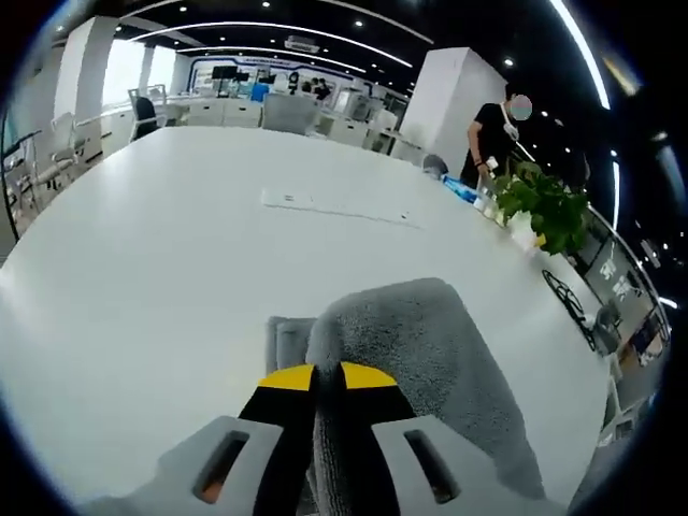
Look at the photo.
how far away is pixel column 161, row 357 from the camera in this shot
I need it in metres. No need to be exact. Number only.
0.11
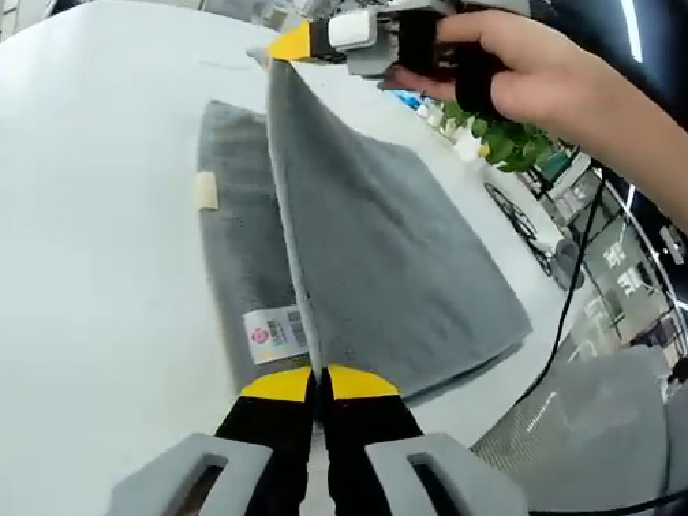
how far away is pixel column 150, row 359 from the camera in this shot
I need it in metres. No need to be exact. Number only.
0.11
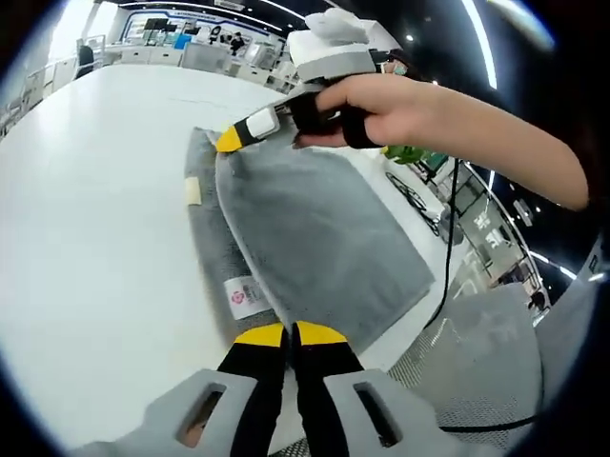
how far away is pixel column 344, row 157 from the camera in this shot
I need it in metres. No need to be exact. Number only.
0.51
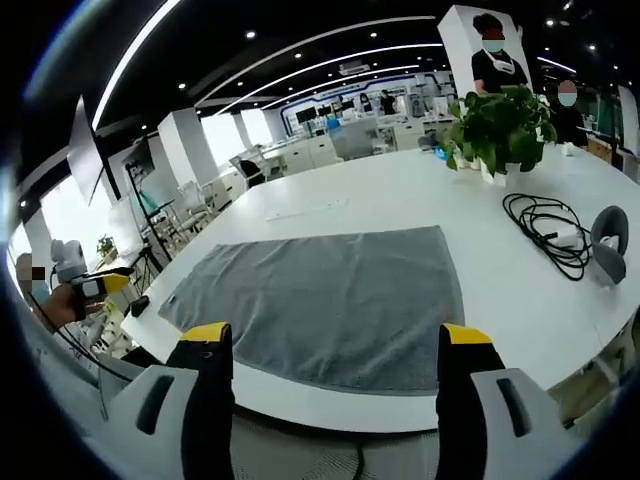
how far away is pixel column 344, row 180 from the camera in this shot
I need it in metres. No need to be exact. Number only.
0.88
